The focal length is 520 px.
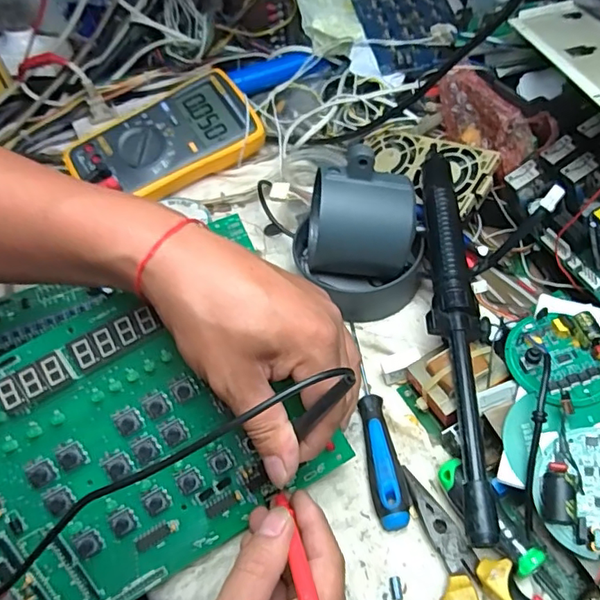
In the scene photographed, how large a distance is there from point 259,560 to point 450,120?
396 millimetres

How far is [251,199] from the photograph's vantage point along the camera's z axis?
1.720ft

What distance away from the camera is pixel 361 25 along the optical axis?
1.876 feet

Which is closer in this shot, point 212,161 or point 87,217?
point 87,217

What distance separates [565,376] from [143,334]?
261 millimetres

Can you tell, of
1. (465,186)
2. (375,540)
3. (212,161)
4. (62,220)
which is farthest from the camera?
(212,161)

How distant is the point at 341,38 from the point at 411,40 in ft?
0.242

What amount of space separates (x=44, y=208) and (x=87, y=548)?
0.630ft

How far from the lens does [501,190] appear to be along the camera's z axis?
46.0cm

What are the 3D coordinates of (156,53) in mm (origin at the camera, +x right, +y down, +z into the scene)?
(-157, -275, 630)

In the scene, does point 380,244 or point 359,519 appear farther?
point 380,244

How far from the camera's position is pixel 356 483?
13.41 inches

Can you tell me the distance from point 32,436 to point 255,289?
16.3cm

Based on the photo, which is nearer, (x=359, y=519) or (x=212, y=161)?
(x=359, y=519)

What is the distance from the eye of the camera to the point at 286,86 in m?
0.590

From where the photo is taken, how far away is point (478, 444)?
0.299m

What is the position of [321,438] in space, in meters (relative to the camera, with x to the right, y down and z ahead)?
(0.012, 0.074, 0.275)

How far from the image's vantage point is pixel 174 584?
1.048 feet

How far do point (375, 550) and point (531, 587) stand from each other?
0.094 metres

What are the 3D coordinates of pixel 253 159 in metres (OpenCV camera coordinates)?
(-0.045, -0.145, 0.562)

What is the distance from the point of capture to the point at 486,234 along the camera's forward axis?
47.6 centimetres

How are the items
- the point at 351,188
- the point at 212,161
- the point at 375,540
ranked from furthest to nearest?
the point at 212,161 → the point at 351,188 → the point at 375,540

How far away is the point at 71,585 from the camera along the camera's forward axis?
306 mm
